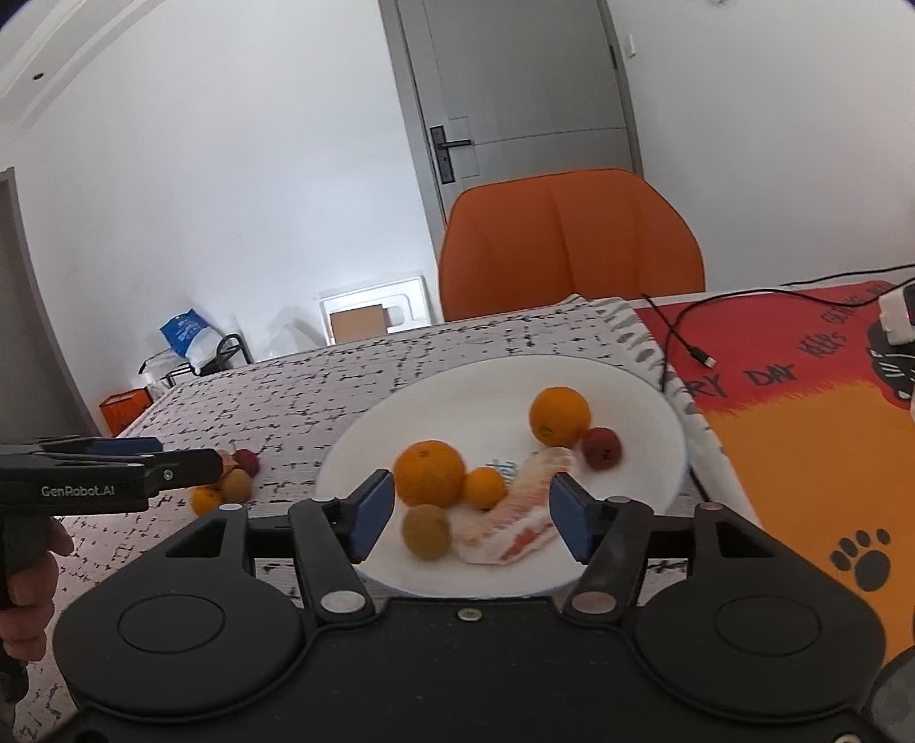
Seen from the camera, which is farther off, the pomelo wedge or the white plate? the white plate
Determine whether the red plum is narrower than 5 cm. yes
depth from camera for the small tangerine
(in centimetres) about 22.1 cm
